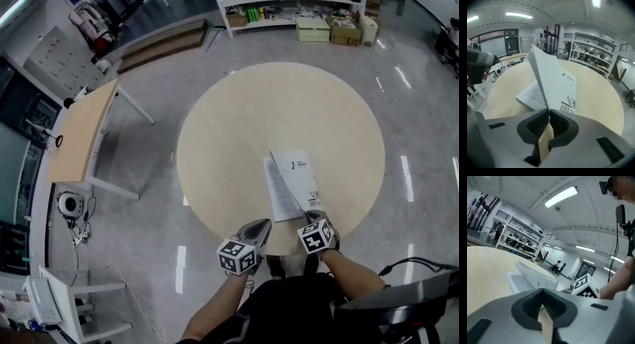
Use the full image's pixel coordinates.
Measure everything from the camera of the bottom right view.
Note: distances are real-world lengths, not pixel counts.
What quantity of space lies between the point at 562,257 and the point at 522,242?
4455mm

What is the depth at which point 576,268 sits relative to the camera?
5702mm

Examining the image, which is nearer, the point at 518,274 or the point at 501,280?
the point at 501,280

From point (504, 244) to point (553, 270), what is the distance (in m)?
3.747

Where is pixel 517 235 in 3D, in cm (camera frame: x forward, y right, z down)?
(265.3, -185.1, -147.1)

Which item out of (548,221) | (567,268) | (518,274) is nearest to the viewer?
(518,274)

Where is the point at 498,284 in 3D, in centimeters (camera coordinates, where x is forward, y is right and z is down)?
(16.1, -22.9, 10.9)

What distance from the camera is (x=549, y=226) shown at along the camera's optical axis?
327.9 cm

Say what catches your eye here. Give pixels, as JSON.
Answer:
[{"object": "book", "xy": [532, 276]}]

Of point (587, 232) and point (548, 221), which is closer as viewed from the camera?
point (587, 232)

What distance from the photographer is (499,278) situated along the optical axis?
0.640 feet

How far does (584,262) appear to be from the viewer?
590.5cm

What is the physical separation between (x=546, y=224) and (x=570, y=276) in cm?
499.3

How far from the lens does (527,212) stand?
7.688 feet

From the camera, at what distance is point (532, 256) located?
276.5 cm

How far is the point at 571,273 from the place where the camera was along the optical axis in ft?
17.606

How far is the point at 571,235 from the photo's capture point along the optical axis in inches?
132.94

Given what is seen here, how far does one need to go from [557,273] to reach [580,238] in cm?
308.4
